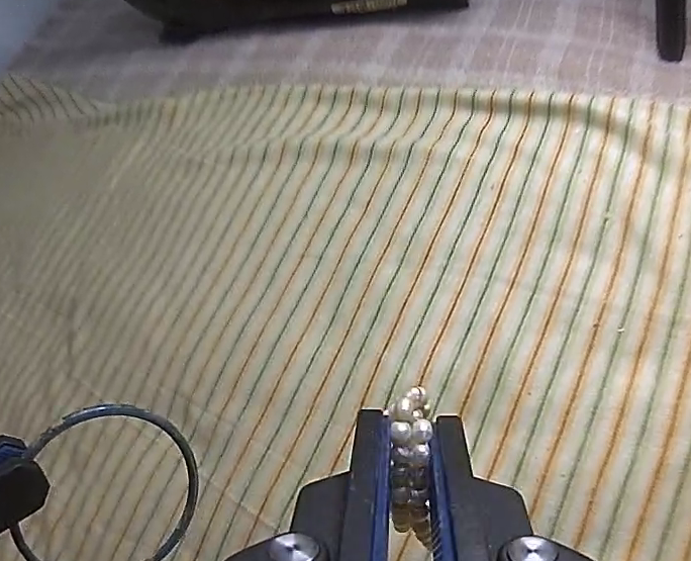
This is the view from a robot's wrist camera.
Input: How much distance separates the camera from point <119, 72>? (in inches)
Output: 16.4
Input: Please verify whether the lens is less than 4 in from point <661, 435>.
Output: No
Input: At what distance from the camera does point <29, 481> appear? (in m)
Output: 0.159
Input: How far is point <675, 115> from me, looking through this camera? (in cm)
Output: 24.6
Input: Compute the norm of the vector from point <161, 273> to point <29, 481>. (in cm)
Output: 15.4
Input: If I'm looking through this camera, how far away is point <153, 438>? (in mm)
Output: 255
